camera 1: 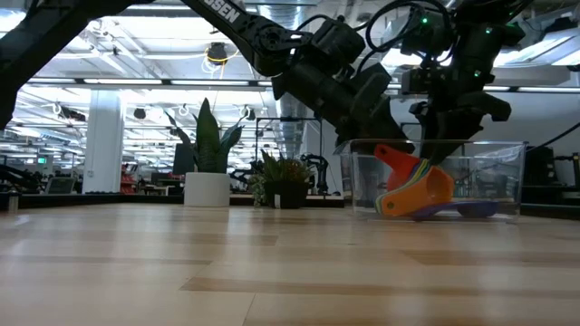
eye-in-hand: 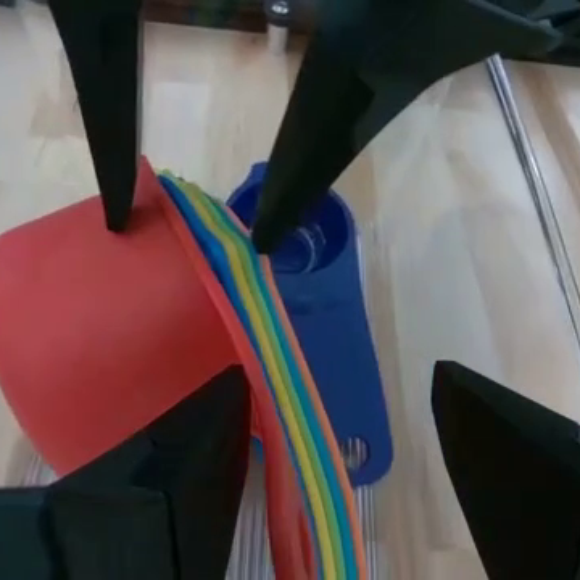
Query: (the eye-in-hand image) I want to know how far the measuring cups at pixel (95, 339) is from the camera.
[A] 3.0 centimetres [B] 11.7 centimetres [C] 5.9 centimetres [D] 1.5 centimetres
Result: B
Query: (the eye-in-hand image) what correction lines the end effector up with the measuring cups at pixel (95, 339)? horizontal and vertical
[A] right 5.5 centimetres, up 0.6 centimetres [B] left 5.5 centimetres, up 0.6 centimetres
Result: B
